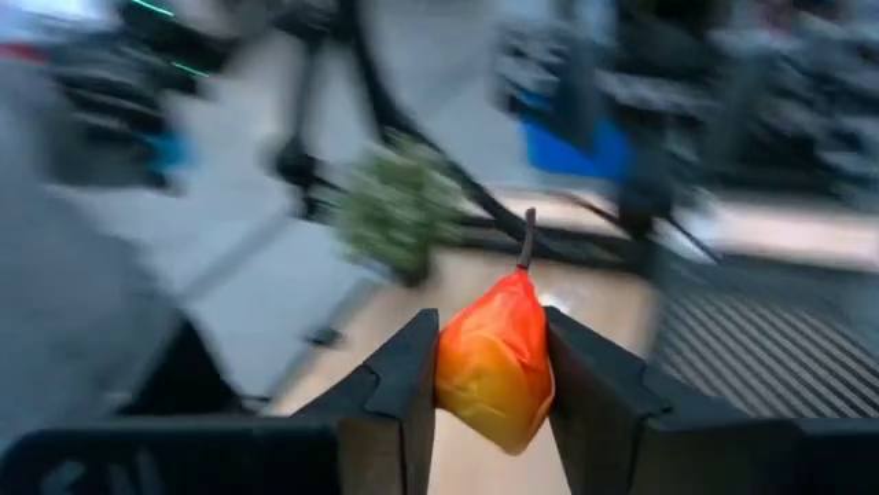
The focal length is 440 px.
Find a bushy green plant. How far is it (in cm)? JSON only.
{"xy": [398, 205], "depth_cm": 53.7}
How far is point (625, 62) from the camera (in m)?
0.262
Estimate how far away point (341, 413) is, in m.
0.058
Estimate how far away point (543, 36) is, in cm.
25.7
